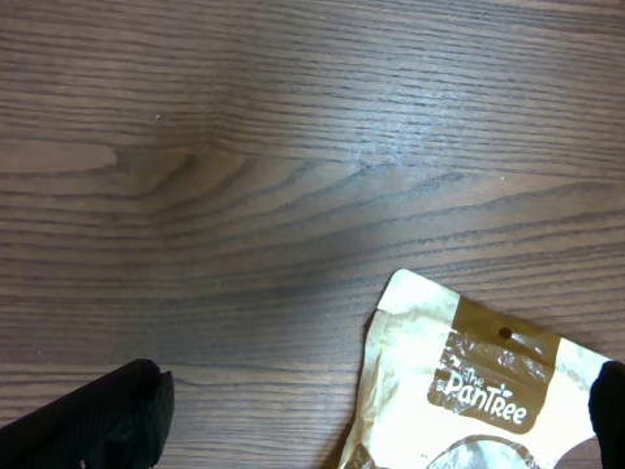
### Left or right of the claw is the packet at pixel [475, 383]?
Right, that's it.

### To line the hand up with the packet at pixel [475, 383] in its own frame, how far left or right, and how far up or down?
Shift 64 mm right and 111 mm down.

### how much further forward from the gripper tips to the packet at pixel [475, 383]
Roughly 110 mm.

